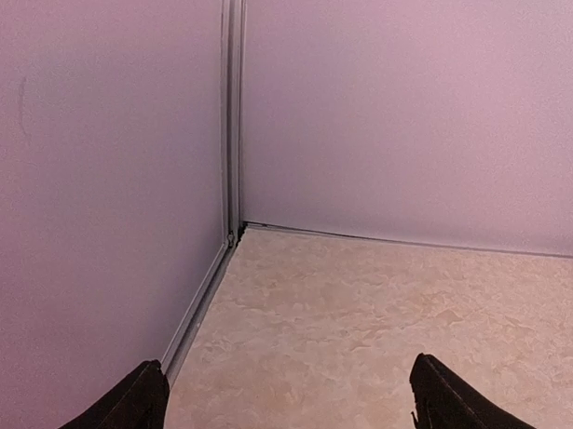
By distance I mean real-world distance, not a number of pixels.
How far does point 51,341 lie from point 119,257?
0.362 ft

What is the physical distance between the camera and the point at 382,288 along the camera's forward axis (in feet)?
1.53

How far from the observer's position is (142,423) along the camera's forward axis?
77 mm

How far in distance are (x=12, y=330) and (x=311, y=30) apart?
54.8cm

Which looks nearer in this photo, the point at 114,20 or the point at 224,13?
the point at 114,20

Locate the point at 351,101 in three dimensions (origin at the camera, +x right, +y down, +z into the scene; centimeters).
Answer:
(11.0, -19.0, 52.7)

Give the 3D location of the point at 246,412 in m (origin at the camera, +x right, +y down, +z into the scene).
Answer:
(-0.039, 0.194, 0.281)

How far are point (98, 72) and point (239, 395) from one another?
1.067 feet

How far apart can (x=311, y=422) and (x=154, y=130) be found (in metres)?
0.34

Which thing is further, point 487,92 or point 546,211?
point 546,211

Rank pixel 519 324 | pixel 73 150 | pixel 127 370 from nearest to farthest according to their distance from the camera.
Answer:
pixel 73 150 → pixel 127 370 → pixel 519 324

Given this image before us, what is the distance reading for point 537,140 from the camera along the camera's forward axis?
495 millimetres

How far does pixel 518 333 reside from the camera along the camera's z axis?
369mm

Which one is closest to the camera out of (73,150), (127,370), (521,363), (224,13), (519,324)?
(73,150)

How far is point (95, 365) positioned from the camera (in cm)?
23.9

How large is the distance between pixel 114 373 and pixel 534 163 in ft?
2.44

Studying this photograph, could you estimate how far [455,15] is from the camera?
1.420 feet

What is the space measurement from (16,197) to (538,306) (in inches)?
25.76

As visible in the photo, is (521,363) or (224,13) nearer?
(521,363)

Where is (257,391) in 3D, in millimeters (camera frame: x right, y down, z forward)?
(-29, 182, 305)

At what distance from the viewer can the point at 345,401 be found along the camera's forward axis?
29.8 centimetres

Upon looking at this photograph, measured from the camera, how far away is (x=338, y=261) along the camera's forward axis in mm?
528

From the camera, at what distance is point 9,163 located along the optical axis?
0.14 metres
